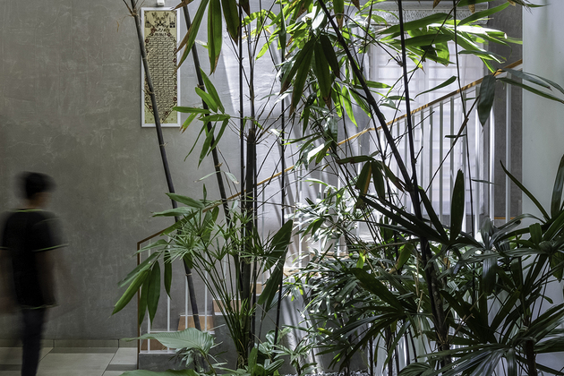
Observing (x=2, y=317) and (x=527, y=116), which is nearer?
(x=527, y=116)

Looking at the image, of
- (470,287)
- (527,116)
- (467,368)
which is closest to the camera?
(467,368)

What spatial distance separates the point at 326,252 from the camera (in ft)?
12.8

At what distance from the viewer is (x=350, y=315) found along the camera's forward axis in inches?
118

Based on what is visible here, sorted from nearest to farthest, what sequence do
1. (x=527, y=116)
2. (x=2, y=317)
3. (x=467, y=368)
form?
(x=467, y=368)
(x=527, y=116)
(x=2, y=317)

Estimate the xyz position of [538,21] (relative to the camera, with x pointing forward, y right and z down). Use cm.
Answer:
(263, 91, -59)

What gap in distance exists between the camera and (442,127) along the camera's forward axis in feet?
11.7

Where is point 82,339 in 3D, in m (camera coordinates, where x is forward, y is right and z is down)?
(6.52, -2.04, 1.54)

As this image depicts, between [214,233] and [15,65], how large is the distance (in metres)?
4.97

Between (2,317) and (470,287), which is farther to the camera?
(2,317)

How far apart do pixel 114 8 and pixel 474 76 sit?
3.54 m

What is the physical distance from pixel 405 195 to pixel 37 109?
4255 mm

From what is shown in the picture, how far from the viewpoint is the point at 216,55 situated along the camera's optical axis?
2.24 metres

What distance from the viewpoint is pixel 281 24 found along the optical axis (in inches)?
100

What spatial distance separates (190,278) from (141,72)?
13.0 ft

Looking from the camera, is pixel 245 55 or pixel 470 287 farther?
pixel 245 55

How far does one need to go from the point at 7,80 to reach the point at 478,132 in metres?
4.95

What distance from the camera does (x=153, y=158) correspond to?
671 cm

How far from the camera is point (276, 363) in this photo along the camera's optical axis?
2320 millimetres

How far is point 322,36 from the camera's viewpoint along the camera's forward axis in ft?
6.89

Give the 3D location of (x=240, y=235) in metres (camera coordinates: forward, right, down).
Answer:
(2.82, -0.18, 0.20)

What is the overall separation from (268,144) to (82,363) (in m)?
2.70

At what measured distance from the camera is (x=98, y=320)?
257 inches
